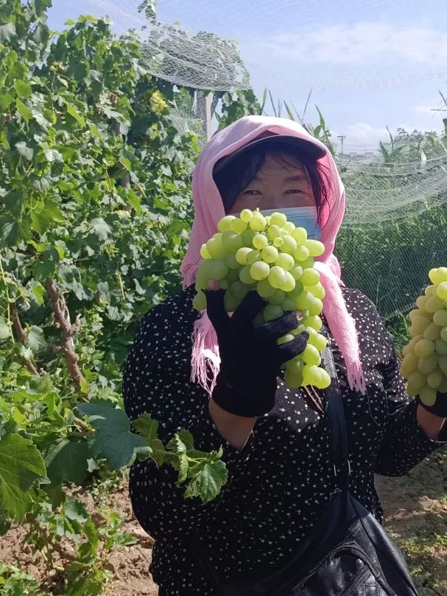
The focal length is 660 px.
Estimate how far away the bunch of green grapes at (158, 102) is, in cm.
586.7
